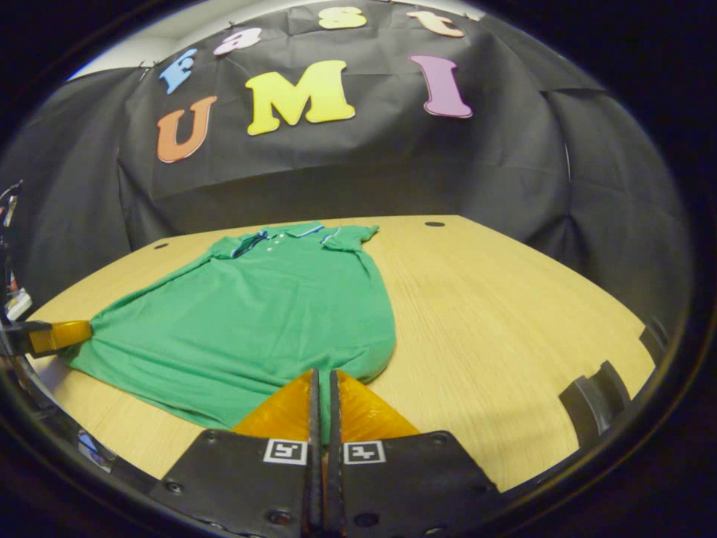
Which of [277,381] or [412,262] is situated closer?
[277,381]

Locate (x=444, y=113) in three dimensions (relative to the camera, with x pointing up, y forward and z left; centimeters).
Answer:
(51.4, 53.1, -26.9)

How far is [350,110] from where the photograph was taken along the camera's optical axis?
1.853 feet

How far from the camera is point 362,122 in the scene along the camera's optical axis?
22.79 inches

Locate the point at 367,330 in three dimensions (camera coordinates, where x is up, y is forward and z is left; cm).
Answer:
(-6.1, 20.5, -0.8)

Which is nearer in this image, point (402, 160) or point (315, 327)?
point (315, 327)

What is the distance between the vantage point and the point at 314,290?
282 millimetres

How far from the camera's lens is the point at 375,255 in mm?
404

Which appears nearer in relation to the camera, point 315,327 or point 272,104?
point 315,327

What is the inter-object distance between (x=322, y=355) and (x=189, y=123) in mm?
1011

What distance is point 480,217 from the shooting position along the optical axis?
2.250ft

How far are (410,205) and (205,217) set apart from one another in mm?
697

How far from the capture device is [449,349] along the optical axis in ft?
0.587

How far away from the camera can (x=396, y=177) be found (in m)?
0.665

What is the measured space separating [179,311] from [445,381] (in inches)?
11.62

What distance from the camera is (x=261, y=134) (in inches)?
23.65

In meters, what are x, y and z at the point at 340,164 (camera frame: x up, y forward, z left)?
(0.349, 0.640, 0.043)

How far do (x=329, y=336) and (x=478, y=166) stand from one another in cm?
72.4

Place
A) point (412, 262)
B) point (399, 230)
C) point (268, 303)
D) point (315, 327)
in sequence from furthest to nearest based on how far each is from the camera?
1. point (399, 230)
2. point (412, 262)
3. point (268, 303)
4. point (315, 327)

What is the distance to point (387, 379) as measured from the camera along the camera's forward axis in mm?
155

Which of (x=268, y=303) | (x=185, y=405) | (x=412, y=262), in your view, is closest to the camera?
(x=185, y=405)

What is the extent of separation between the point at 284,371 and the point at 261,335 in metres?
0.059

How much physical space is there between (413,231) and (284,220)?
41.0 cm
